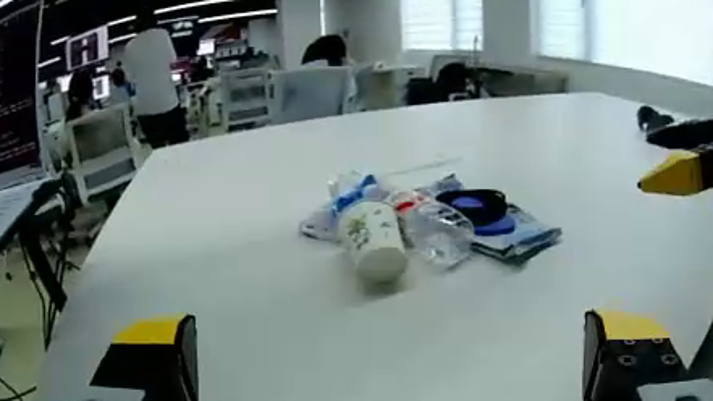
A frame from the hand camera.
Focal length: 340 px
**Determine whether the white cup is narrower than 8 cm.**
yes

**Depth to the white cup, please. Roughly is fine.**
Seen from the camera, the white cup lies at a depth of 35 cm.

